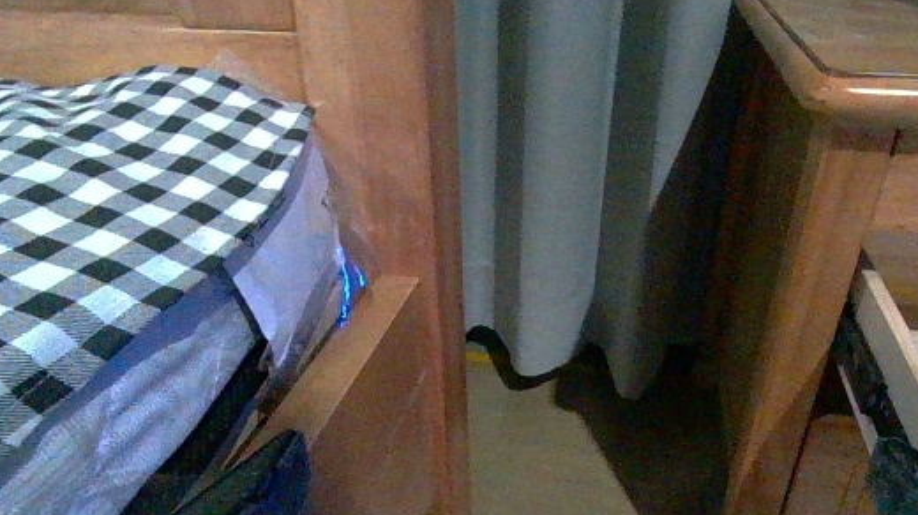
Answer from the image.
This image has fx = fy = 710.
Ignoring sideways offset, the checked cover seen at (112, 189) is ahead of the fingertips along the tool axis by 0.153 m.
